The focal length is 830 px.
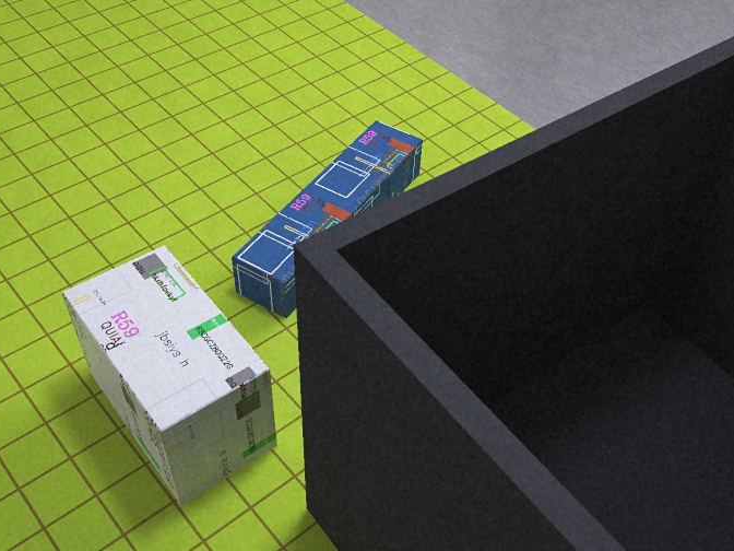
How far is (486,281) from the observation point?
42.6cm

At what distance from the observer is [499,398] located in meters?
0.541

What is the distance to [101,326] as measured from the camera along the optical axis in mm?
478

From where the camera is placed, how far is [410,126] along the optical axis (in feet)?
2.443

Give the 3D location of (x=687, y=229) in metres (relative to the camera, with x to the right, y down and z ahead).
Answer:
(0.211, -0.031, 0.539)

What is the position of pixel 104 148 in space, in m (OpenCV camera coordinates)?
(-0.219, -0.107, 0.710)

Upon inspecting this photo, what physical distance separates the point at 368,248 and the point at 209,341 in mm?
164

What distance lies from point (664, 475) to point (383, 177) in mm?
293

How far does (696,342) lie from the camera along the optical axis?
0.576 meters

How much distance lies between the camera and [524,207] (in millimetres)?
402

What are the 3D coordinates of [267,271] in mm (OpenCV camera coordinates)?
(-67, -3, 568)

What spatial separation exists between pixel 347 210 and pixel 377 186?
3.6 cm

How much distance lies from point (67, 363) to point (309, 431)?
21.9 cm

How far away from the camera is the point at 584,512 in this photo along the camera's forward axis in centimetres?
25.6

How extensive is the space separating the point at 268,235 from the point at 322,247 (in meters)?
0.267

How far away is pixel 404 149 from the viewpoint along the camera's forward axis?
2.172ft

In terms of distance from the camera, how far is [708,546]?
478 mm
